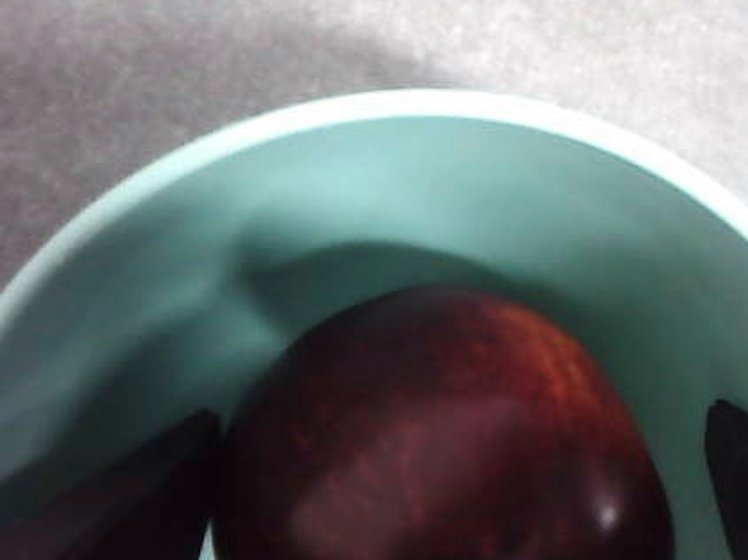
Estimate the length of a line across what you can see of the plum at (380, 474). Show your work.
Real size ≈ 5.8 cm
Edge pixels: (224, 474), (658, 474)
Size in the image = 658 - 224 = 434 px
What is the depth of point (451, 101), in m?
0.097
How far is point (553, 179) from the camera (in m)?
0.113
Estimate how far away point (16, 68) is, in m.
0.143
